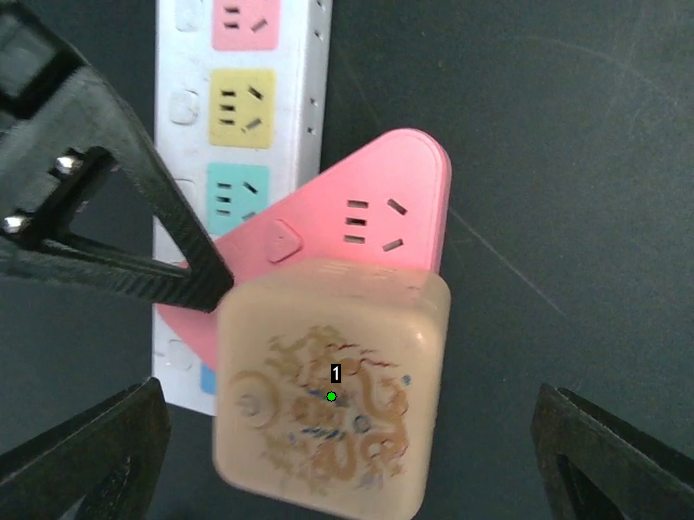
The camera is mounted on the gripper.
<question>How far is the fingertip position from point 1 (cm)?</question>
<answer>0.8 centimeters</answer>
